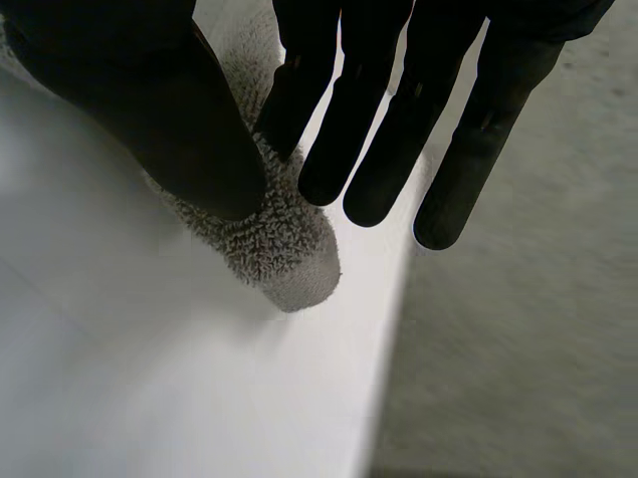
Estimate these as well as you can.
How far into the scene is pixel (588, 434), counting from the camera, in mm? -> 822 mm.
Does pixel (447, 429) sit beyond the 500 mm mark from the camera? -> Yep.
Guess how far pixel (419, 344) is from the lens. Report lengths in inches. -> 32.8 in.
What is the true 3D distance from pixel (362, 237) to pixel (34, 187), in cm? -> 21.6 cm.
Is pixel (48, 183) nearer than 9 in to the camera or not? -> Yep.
